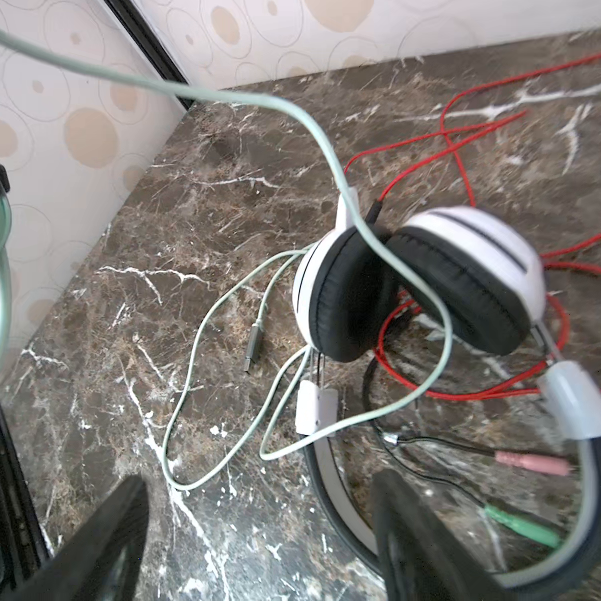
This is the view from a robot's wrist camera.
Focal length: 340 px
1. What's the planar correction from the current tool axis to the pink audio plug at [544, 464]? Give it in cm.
Right: 16.8 cm / down: 8.4 cm.
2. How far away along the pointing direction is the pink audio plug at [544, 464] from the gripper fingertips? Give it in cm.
Roughly 7.1 cm.
